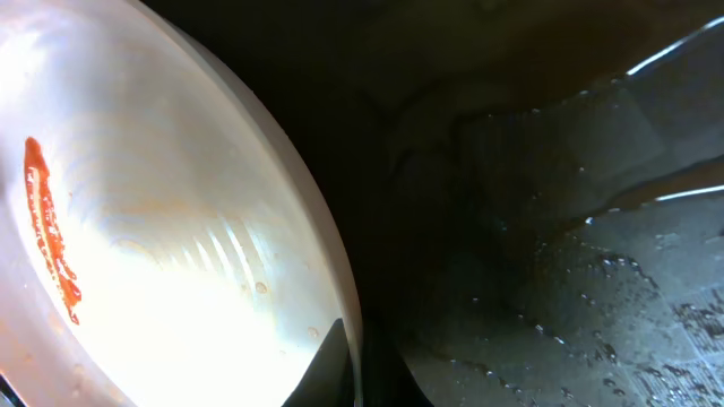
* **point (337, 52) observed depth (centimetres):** 8.3
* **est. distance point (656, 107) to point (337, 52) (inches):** 2.4
